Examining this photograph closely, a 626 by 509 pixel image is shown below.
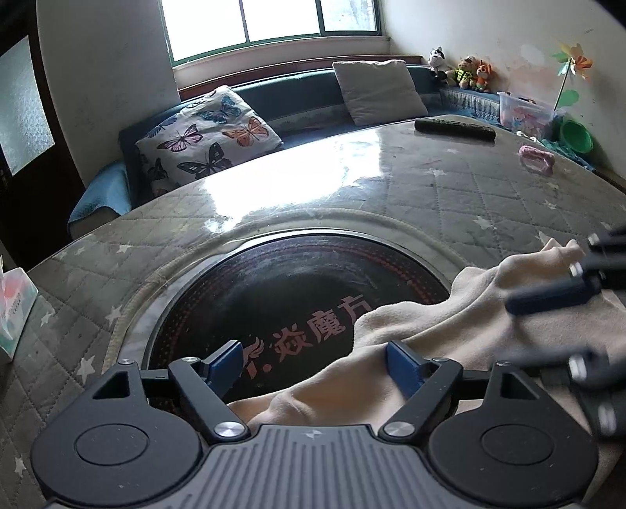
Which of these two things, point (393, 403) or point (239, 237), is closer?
point (393, 403)

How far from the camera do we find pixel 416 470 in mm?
48

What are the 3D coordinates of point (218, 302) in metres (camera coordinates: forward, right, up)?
(0.224, -0.078, -0.022)

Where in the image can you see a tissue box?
[16,309]

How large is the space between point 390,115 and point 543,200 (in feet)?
5.452

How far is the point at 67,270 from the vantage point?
30.2 cm

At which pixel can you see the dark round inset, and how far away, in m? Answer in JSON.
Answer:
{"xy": [294, 282], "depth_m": 0.230}

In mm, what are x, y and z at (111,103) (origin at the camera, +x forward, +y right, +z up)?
(1172, -1200, 1002)

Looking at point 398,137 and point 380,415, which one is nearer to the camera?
point 380,415

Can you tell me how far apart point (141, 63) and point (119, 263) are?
166.3 centimetres

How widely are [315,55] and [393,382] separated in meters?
2.736

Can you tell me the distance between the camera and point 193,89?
158.0 centimetres

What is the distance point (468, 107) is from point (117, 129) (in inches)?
92.18

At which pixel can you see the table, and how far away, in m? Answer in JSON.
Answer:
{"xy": [450, 196], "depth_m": 0.298}

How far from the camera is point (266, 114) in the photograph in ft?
5.033

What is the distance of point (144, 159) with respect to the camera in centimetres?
121.2

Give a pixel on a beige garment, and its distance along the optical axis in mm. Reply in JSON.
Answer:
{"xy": [450, 333], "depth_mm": 144}

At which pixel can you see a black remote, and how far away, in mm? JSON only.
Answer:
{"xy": [454, 127], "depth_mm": 465}

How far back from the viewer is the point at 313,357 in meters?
0.179

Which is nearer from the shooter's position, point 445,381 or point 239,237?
point 445,381

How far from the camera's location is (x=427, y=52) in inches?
73.69

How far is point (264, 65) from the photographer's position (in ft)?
6.338
